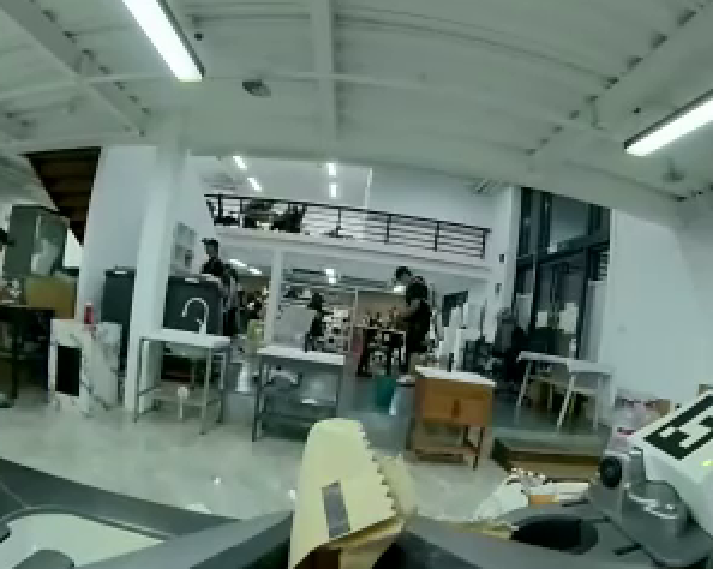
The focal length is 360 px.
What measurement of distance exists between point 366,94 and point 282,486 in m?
3.191

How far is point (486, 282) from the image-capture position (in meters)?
5.993

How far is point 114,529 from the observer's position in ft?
1.389

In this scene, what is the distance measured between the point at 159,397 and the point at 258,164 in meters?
3.865

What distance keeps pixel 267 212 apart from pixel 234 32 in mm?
3335

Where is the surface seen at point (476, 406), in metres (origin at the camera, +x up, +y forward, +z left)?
(-1.062, 3.029, -1.078)

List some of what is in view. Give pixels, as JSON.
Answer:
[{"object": "brown paper packet", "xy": [346, 543]}]

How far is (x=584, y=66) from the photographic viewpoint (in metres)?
2.213

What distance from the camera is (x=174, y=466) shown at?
6.981 feet

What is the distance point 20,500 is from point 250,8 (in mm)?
2759

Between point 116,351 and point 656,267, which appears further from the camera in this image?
point 656,267

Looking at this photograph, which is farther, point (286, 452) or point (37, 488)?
point (286, 452)

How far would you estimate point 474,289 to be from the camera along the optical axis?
6.059 metres

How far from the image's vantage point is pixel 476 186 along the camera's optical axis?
5.974m

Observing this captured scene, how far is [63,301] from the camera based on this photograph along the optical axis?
11.351ft

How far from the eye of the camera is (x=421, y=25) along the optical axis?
2.184 meters

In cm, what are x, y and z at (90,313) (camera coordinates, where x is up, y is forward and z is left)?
(-21.6, 307.8, 263.6)
